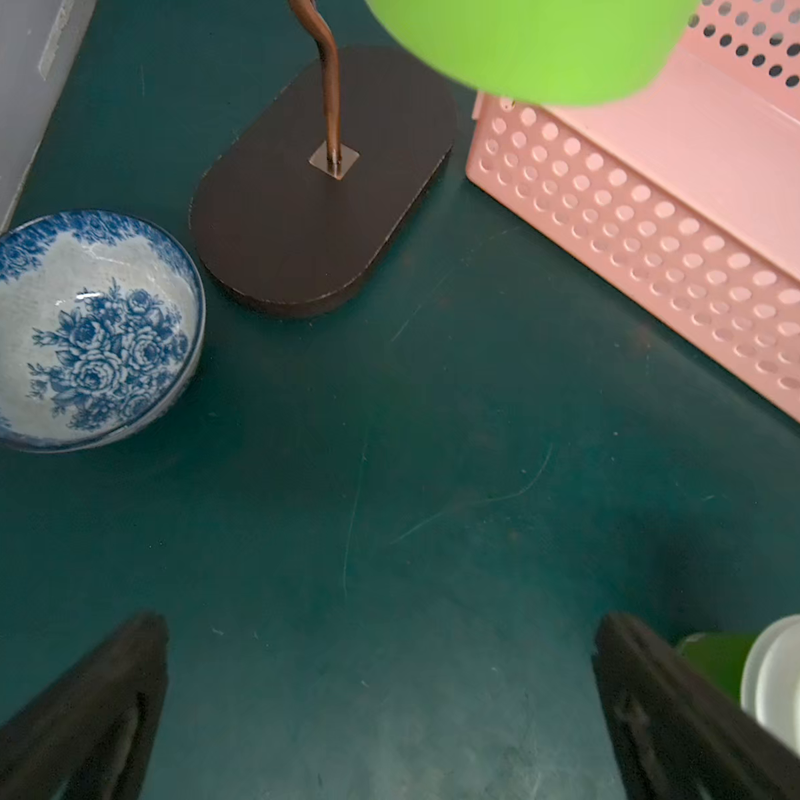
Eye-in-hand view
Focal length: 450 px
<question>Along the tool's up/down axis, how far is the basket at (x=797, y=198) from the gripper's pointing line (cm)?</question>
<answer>up by 5.7</answer>
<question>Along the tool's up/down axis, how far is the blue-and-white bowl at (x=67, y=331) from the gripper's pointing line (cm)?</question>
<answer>up by 0.3</answer>
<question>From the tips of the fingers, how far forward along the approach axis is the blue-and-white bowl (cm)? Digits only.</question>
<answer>17.1</answer>
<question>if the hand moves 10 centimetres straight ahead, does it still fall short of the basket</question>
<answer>yep</answer>
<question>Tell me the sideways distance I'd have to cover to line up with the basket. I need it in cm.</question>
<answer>right by 30.0</answer>
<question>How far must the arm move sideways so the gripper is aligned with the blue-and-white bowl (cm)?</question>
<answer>left by 17.4</answer>
